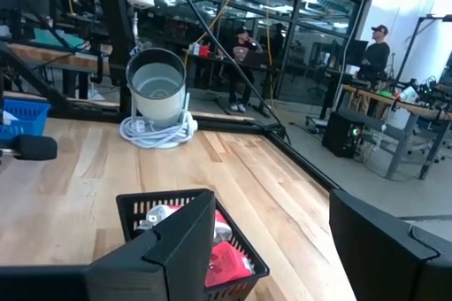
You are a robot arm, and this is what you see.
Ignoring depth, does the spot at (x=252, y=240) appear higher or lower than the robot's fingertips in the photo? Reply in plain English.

The spot at (x=252, y=240) is lower in the photo.

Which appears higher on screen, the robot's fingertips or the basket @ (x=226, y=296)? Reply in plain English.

The robot's fingertips are higher in the picture.

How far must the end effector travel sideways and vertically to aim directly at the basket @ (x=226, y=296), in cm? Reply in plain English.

Move 3.3 cm to the left and 14.7 cm down.

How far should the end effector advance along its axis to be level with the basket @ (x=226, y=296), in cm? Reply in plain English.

About 9.9 cm.

